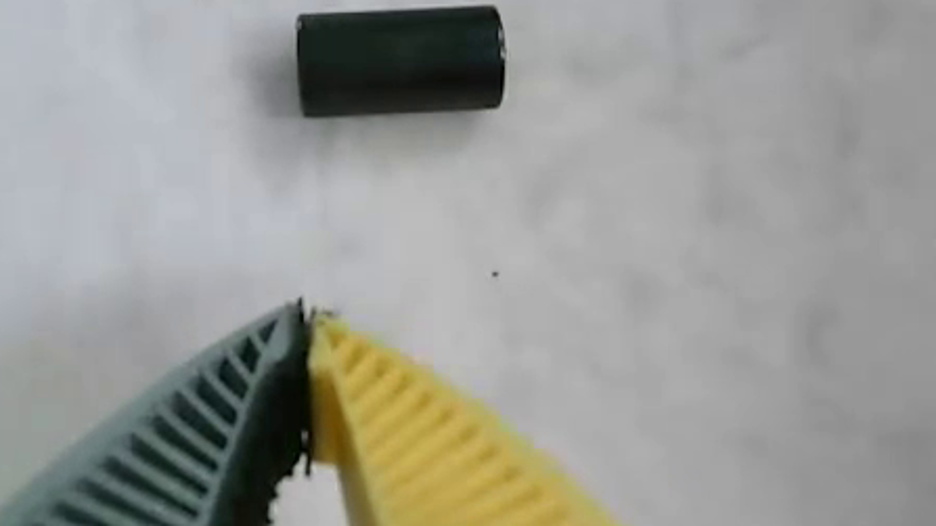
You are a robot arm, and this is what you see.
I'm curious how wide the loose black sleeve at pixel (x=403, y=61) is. 1.6cm
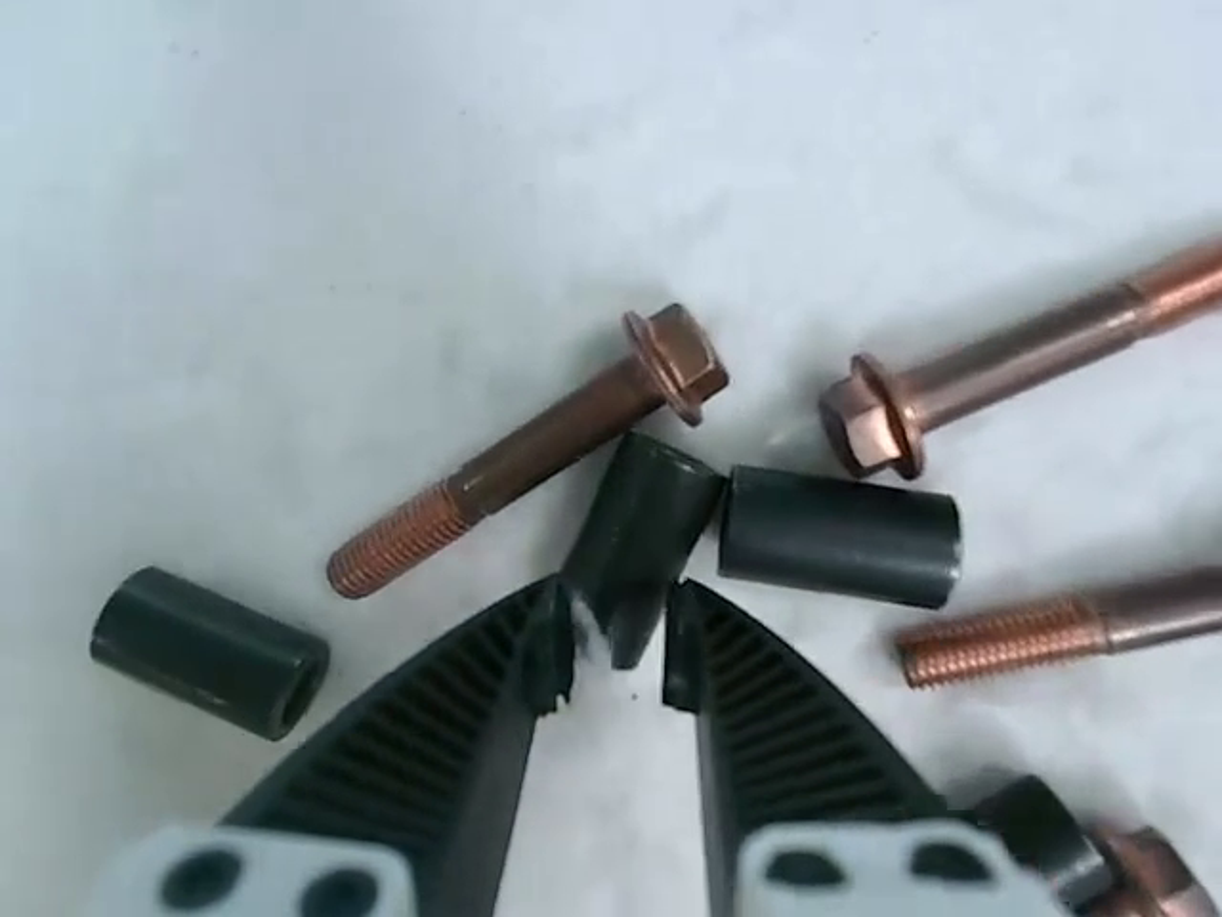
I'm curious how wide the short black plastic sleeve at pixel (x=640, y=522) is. 1.6cm
